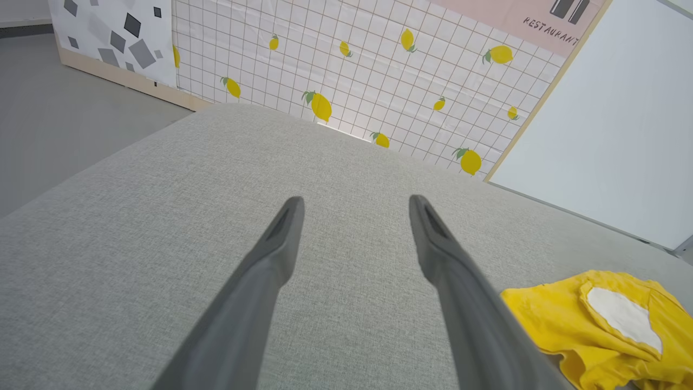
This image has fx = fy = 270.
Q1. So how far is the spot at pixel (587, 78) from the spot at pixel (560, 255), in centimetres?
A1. 93.9

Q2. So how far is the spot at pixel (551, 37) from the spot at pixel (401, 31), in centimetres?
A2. 42.4

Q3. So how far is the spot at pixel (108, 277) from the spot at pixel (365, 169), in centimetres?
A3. 28.7

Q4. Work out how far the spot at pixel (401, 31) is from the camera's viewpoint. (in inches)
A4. 30.8

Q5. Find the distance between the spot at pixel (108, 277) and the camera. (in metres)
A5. 0.177

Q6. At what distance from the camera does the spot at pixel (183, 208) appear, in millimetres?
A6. 236

